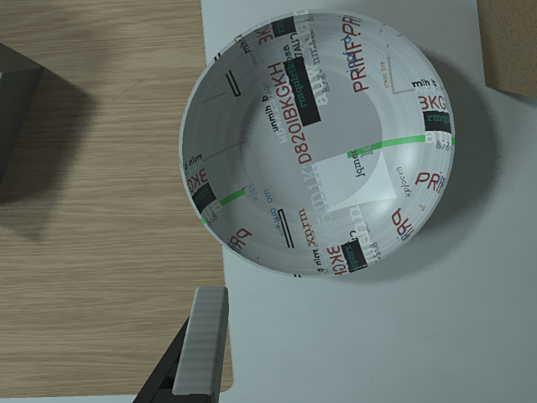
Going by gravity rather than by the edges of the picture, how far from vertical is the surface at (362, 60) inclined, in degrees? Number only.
55
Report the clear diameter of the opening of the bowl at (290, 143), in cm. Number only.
13.2
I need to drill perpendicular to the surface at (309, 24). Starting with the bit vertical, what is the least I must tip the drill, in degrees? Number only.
56
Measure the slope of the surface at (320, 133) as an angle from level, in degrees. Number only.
0
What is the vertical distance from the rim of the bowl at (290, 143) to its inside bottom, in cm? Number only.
3.1
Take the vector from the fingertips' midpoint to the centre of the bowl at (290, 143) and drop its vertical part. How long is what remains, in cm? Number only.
0.4
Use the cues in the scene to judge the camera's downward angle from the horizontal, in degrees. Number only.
69
